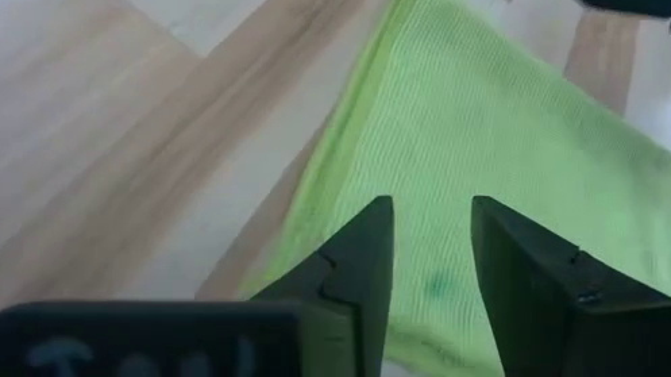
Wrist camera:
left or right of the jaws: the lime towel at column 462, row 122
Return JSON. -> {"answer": "right"}
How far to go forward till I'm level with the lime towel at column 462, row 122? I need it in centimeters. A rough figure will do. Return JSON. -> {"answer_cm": 8}
